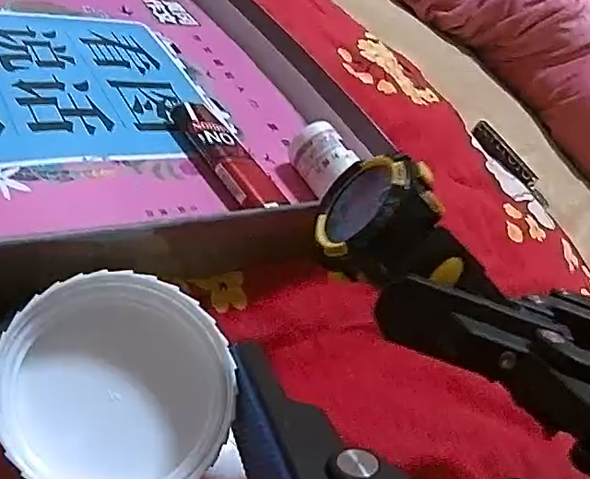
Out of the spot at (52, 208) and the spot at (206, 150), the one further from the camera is the spot at (206, 150).
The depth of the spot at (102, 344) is 112 millimetres.
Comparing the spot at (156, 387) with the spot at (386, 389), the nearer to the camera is the spot at (156, 387).
